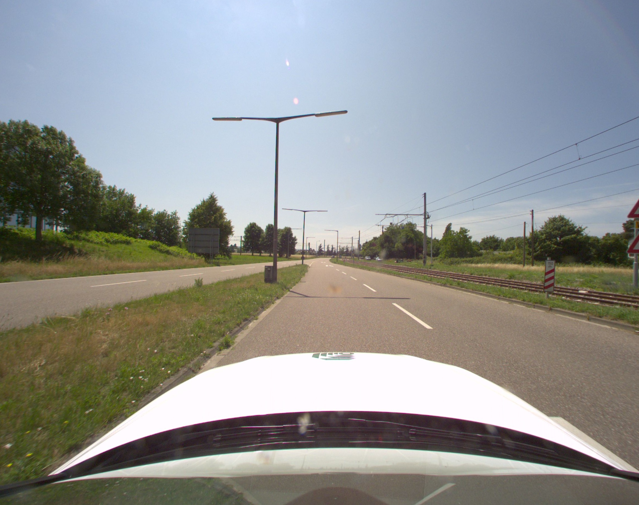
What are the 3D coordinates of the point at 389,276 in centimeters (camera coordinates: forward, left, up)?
(2031, -564, -188)

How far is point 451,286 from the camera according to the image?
12.0 meters

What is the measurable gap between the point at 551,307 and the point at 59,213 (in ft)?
109

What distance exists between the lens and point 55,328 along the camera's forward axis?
193 inches

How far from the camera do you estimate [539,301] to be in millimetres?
7307

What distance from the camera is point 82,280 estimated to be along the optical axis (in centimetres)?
1359

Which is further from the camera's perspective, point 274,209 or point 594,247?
point 594,247

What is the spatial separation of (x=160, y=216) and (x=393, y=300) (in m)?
65.2

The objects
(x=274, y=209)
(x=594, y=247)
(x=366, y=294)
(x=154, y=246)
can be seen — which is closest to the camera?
(x=366, y=294)

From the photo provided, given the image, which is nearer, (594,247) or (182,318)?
(182,318)

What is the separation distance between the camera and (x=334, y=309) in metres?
7.32

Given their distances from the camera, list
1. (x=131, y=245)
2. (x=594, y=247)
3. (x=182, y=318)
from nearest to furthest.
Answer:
(x=182, y=318) → (x=131, y=245) → (x=594, y=247)

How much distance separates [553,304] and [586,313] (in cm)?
109

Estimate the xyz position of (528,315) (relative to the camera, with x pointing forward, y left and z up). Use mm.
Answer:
(6137, -5181, -1553)

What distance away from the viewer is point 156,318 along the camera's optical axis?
5.26 meters

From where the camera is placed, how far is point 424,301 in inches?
334

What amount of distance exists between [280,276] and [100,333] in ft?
41.8

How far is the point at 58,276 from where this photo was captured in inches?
549

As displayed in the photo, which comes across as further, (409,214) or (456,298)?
(409,214)

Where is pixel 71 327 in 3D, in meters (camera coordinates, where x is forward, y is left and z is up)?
(4.37, 4.05, -1.21)

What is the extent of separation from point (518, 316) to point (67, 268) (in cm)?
2261

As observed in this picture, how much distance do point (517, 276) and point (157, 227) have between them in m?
64.1

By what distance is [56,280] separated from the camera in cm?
1314
